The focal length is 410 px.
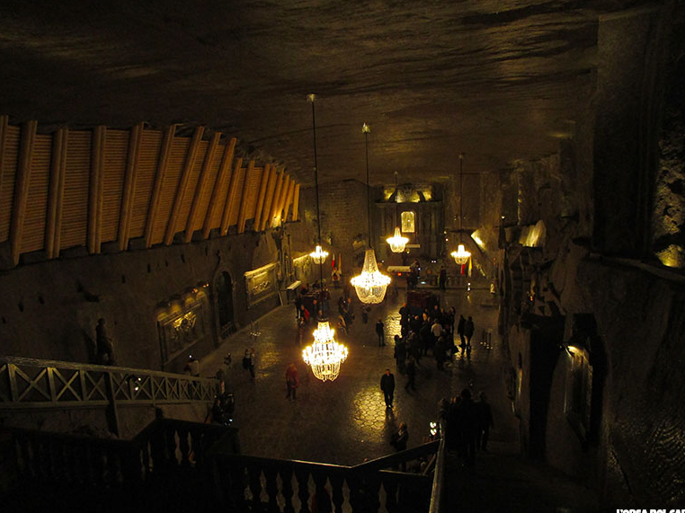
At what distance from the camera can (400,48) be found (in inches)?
184

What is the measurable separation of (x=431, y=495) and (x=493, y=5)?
4.49 m

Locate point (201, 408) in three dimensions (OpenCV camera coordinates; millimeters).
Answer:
(-3077, 3325, 9037)

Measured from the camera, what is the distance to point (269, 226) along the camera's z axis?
52.2 feet

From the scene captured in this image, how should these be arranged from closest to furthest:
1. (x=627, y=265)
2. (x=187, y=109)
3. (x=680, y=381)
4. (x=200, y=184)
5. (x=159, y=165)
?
(x=680, y=381) < (x=627, y=265) < (x=187, y=109) < (x=159, y=165) < (x=200, y=184)

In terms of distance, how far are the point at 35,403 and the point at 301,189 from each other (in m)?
14.0

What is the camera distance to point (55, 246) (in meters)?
7.34

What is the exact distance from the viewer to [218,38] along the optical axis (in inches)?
164

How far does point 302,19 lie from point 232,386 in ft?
28.9

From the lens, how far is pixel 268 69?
5.28 meters

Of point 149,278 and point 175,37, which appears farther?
point 149,278

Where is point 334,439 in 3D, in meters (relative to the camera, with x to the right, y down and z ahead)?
(-0.14, 3.45, 7.74)

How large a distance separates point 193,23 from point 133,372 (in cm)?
602

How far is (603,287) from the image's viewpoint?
3.96 metres

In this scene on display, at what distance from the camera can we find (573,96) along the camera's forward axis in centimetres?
667

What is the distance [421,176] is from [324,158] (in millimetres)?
6530

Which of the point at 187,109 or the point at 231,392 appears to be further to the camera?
the point at 231,392

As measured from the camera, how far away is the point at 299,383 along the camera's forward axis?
10164 millimetres

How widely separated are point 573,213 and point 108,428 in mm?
8602

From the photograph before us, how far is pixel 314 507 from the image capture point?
195 inches

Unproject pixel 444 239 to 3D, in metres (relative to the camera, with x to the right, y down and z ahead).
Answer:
(5.87, -0.98, 23.45)

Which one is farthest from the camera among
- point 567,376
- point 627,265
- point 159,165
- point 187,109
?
point 159,165

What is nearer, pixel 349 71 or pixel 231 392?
pixel 349 71
